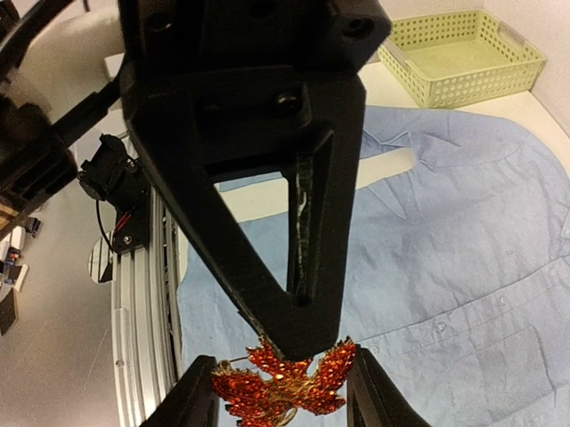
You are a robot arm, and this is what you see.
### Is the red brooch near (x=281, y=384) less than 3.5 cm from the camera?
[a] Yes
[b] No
b

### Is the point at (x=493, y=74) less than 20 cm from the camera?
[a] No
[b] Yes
a

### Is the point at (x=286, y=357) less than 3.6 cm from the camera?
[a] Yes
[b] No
b

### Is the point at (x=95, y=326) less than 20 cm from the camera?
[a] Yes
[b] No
b

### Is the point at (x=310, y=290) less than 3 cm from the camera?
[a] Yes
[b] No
b

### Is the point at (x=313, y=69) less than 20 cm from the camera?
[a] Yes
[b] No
a

